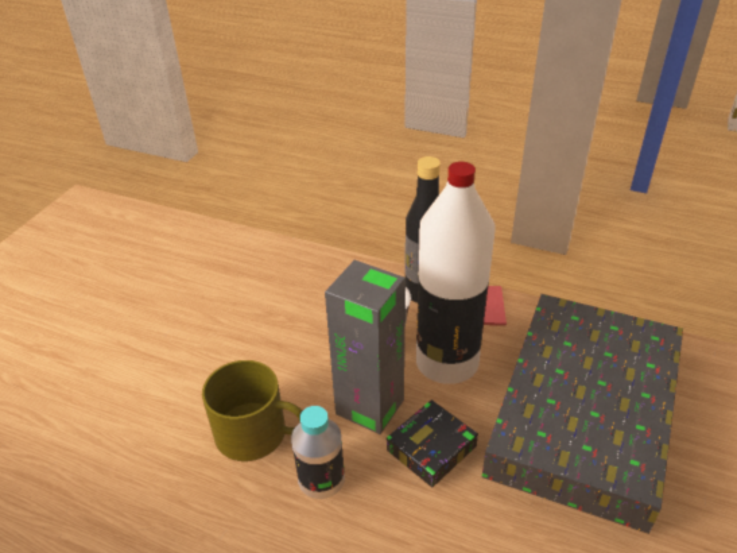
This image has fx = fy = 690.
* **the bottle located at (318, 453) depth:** 75.4 centimeters
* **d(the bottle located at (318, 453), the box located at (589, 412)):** 32.9 centimeters
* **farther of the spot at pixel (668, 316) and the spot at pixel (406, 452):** the spot at pixel (668, 316)
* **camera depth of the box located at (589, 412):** 82.8 centimeters
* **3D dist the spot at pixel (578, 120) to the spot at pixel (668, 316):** 69.8 centimeters
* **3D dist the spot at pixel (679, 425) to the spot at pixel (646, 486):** 16.0 centimeters
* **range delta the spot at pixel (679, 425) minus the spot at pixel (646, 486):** 12.5 centimeters
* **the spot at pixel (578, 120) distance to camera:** 217.4 centimeters
